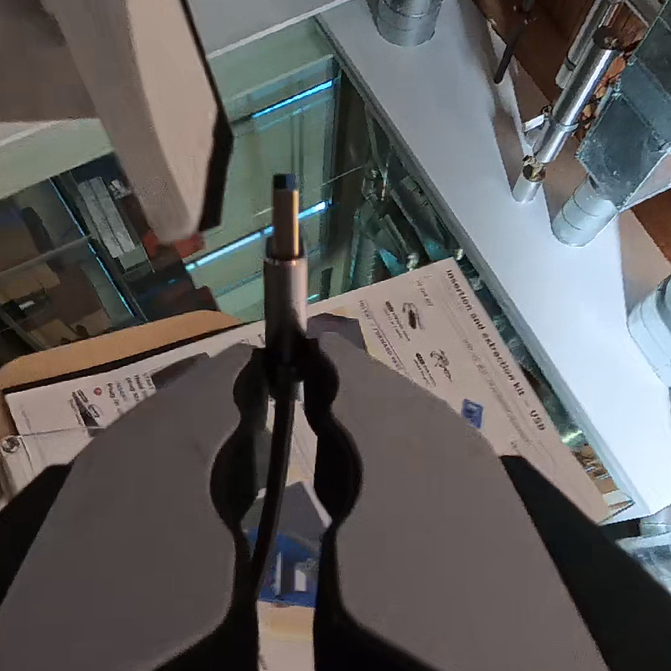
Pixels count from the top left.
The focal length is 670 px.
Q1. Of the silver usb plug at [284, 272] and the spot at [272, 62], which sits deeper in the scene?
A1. spot at [272, 62]

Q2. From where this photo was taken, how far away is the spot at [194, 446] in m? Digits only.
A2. 0.10

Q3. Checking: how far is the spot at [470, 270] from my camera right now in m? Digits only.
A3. 4.02

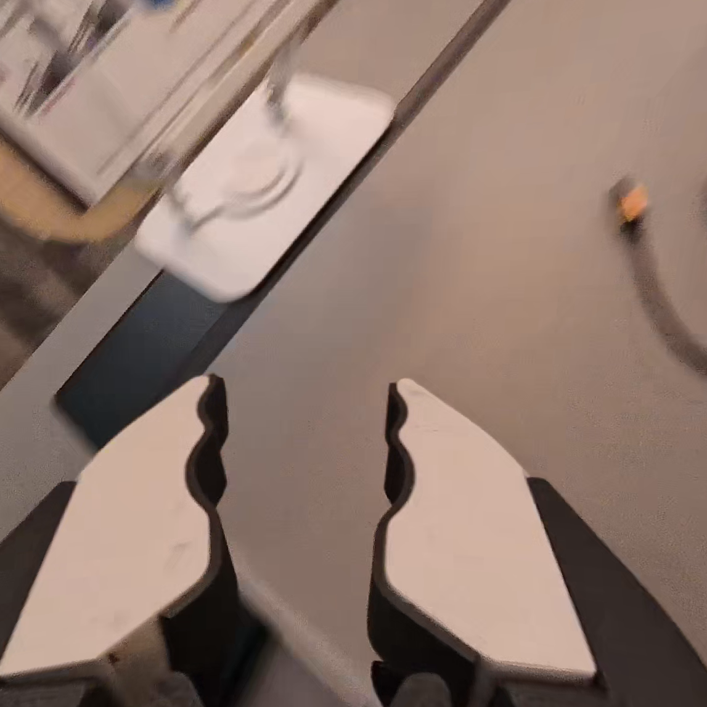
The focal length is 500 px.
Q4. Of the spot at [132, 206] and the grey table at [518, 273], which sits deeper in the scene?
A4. grey table at [518, 273]

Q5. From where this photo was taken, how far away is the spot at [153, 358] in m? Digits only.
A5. 0.41

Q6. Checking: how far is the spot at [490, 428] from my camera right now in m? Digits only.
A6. 0.31

